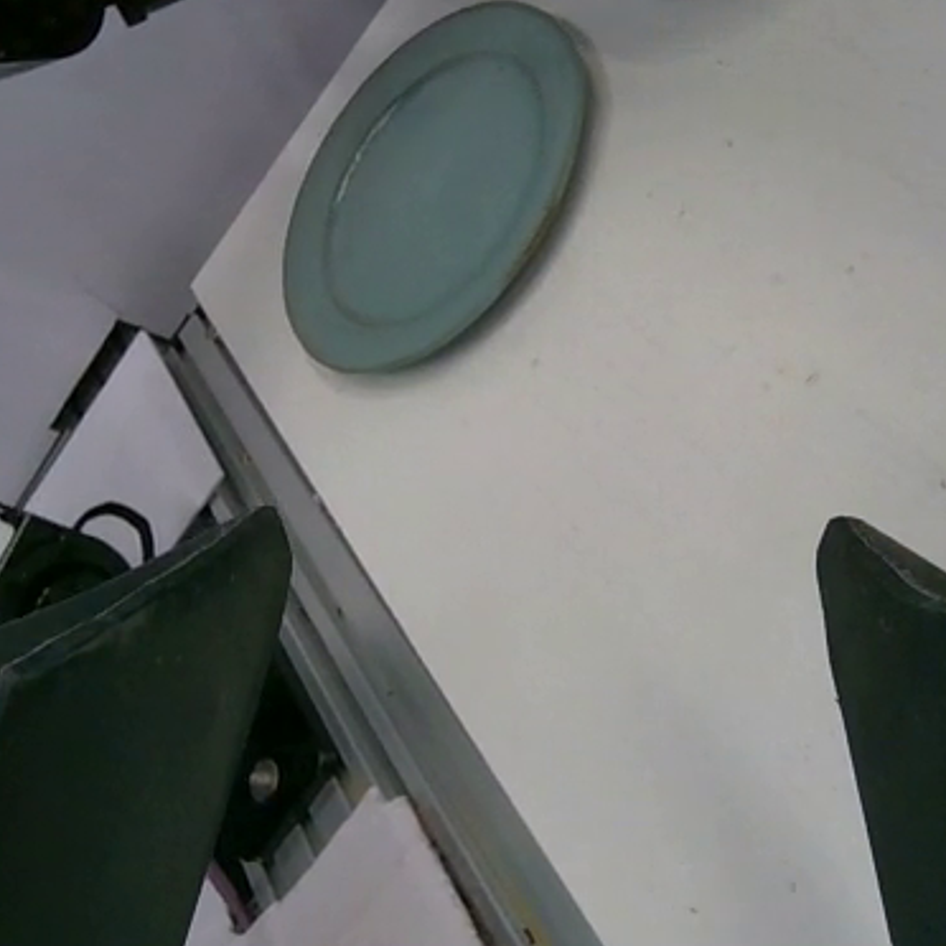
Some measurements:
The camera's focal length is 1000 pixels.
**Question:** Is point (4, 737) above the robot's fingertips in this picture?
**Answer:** No

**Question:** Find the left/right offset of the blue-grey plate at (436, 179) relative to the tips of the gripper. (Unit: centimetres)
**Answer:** Left by 8.3 cm

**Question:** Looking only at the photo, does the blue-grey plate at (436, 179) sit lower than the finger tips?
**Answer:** No

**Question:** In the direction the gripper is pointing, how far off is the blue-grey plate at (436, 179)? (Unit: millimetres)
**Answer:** About 372 mm

